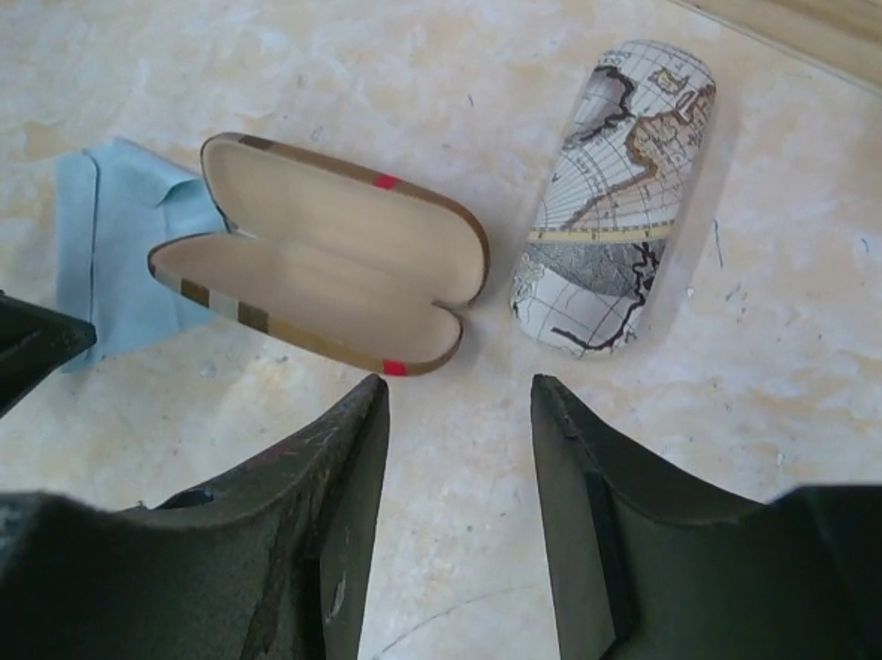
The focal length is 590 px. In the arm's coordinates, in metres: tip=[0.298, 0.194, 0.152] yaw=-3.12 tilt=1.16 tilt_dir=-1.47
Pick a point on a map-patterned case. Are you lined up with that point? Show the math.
Map-patterned case: pixel (589, 263)
Where the gripper would land if lowered straight down: (516, 428)
Error right in the image ≈ 0.036 m
Error up in the image ≈ 0.067 m
Image right, in the arm's axes = (cos(yaw), sin(yaw)) = (cos(-3.12), sin(-3.12)) = (-1.000, -0.022)
Image up, in the arm's axes = (-sin(yaw), cos(yaw)) = (0.022, -1.000)
Move = error right × image right + error up × image up = 0.036 × (-1.000, -0.022) + 0.067 × (0.022, -1.000) = (-0.035, -0.068) m
New position = tip + move = (0.298, 0.194) + (-0.035, -0.068) = (0.263, 0.126) m
Length of the move = √((-0.035)² + (-0.068)²) = 0.076 m
Lined up (within 0.02 m)? 0.076 ≥ 0.02, so no
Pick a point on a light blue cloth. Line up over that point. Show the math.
Light blue cloth: pixel (127, 200)
Where the gripper would land if lowered straight down: (516, 428)
Error right in the image ≈ -0.231 m
Error up in the image ≈ 0.134 m
Image right, in the arm's axes = (cos(yaw), sin(yaw)) = (cos(-3.12), sin(-3.12)) = (-1.000, -0.022)
Image up, in the arm's axes = (-sin(yaw), cos(yaw)) = (0.022, -1.000)
Move = error right × image right + error up × image up = -0.231 × (-1.000, -0.022) + 0.134 × (0.022, -1.000) = (0.234, -0.129) m
New position = tip + move = (0.298, 0.194) + (0.234, -0.129) = (0.532, 0.065) m
Length of the move = √(0.234² + (-0.129)²) = 0.267 m
Lined up to begin with (within 0.02 m)? 0.267 ≥ 0.02, so no
